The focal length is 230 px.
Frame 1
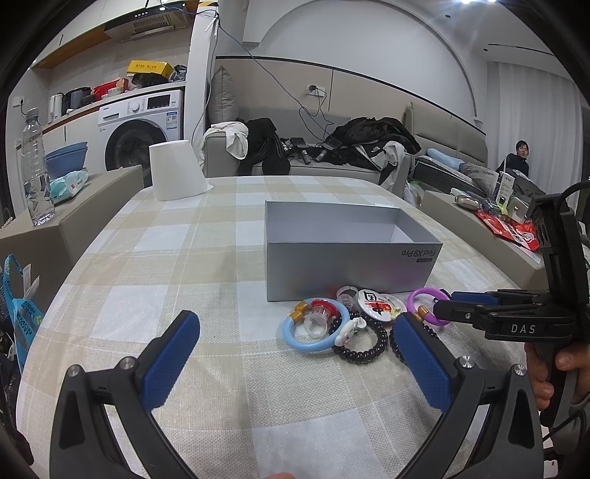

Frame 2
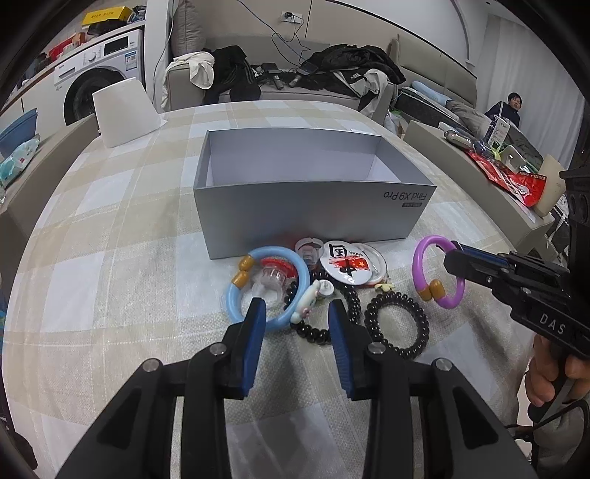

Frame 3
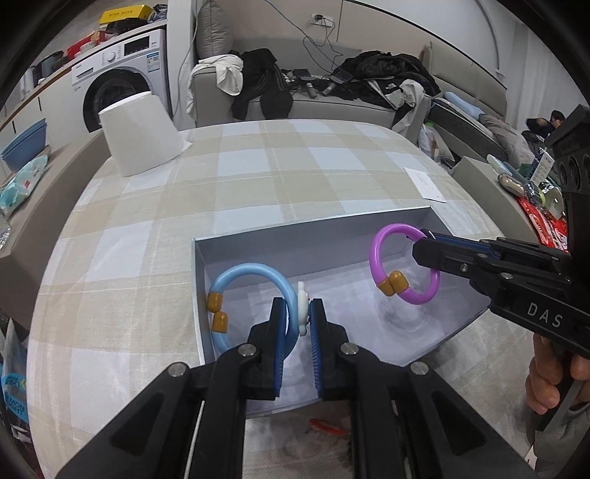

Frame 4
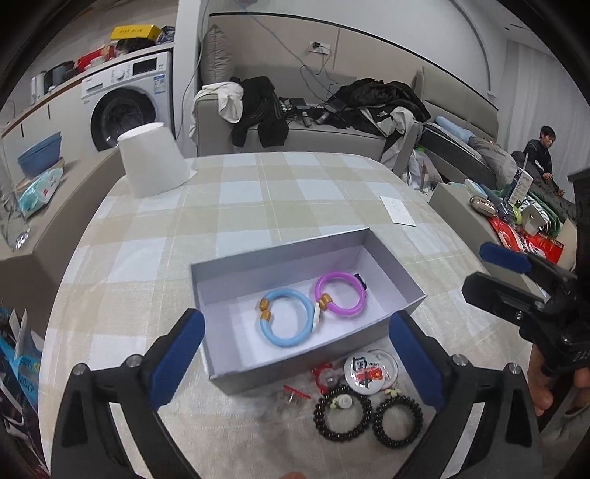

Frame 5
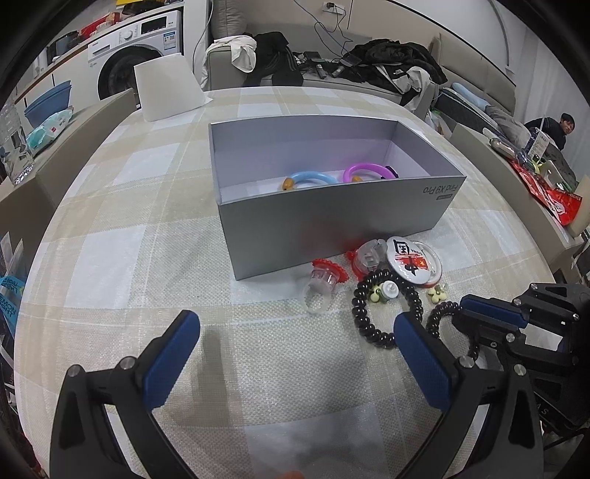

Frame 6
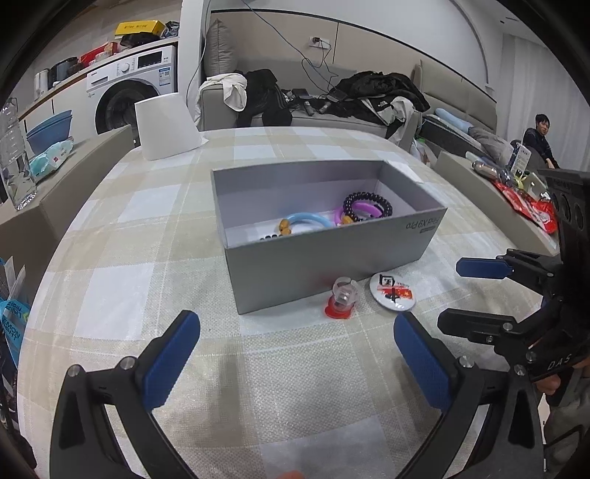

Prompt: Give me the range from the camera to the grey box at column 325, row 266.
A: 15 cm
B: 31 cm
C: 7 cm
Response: A

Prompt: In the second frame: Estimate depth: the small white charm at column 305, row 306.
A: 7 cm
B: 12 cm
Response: B

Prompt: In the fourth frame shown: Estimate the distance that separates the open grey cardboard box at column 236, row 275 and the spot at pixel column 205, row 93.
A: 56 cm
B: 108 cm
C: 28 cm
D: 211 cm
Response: B

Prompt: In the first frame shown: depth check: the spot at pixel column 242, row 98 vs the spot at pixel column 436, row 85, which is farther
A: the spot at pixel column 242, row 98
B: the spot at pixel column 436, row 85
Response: B

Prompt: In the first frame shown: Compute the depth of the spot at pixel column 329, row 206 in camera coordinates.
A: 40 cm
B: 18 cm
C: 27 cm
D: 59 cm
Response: C

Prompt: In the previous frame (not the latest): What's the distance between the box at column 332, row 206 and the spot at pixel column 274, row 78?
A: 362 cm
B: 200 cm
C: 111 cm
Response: C

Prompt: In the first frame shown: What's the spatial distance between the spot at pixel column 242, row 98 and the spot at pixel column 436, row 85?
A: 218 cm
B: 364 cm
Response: A

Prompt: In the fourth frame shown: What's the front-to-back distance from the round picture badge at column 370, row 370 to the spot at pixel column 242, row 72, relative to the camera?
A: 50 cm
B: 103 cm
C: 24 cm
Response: B

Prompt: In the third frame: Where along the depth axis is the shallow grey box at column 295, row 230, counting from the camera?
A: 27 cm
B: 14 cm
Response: B

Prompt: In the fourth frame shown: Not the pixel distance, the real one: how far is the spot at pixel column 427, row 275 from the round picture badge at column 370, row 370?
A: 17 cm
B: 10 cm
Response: A

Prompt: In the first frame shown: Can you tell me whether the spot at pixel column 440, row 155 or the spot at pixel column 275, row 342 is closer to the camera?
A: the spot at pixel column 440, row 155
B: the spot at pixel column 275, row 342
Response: B

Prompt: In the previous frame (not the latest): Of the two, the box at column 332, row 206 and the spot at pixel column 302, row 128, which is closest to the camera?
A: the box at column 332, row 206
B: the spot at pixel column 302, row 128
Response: A

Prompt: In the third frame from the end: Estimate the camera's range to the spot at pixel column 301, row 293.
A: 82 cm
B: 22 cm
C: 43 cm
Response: B

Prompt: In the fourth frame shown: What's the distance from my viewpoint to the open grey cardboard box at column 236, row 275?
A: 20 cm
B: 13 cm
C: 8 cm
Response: A

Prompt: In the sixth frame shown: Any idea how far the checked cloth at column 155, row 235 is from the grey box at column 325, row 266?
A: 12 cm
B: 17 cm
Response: B

